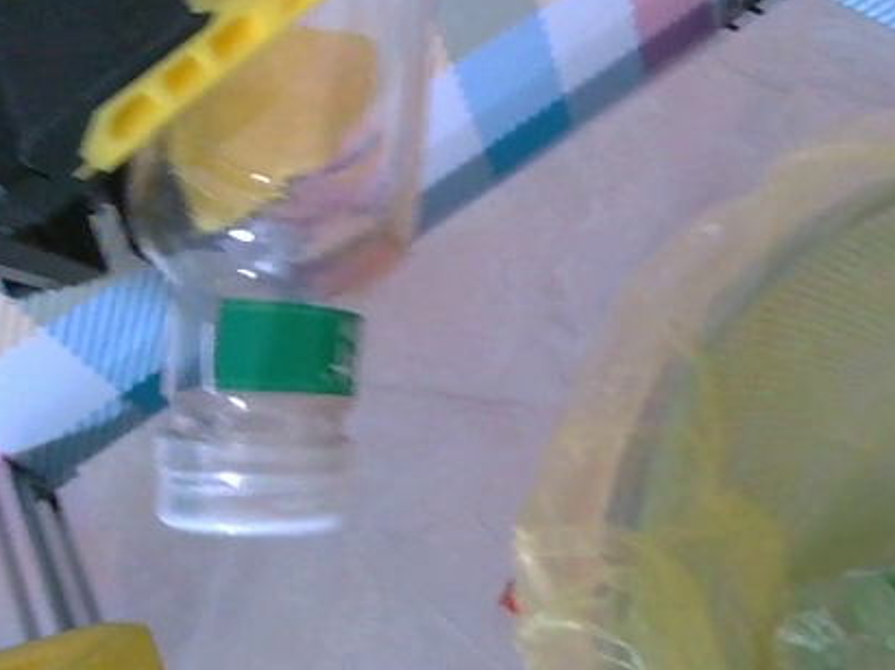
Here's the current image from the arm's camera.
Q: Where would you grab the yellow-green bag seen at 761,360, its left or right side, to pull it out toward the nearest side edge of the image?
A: right
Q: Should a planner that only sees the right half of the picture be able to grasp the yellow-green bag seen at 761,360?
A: yes
